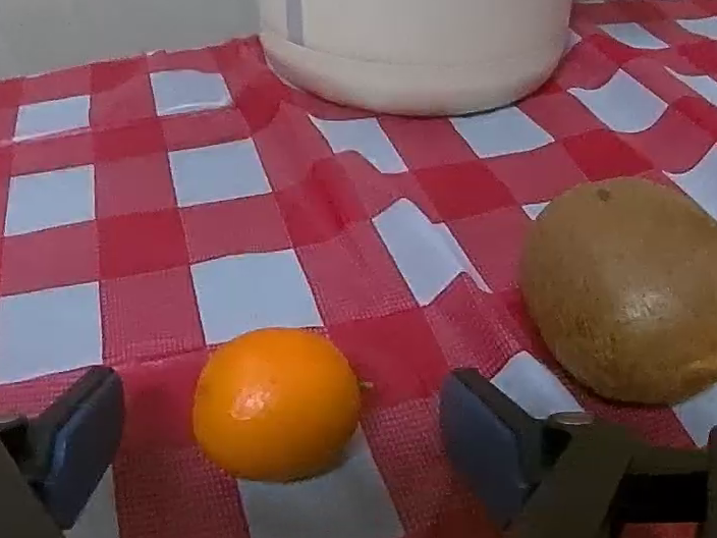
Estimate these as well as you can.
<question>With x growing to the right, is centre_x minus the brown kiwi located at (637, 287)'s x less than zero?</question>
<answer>yes</answer>
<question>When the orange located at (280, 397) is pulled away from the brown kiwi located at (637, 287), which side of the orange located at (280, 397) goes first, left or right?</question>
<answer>left</answer>
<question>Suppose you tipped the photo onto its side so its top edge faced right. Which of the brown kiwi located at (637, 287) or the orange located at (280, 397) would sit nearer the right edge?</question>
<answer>the brown kiwi</answer>
